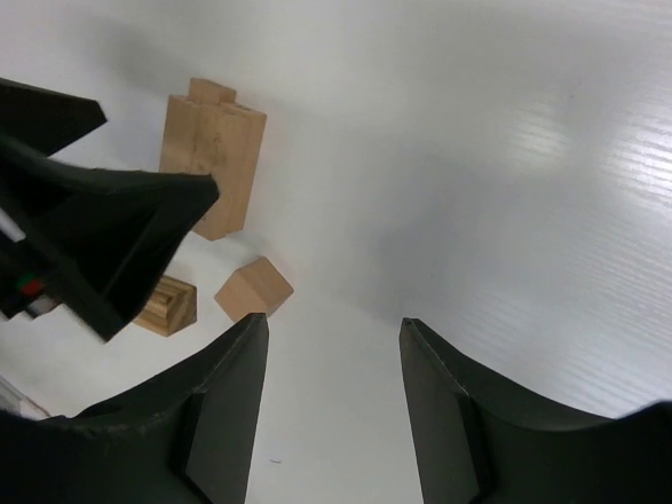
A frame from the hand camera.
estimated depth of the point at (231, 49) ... 10.5 inches
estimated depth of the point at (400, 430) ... 10.8 inches
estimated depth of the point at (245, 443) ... 4.5 inches
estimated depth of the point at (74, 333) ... 16.5 inches
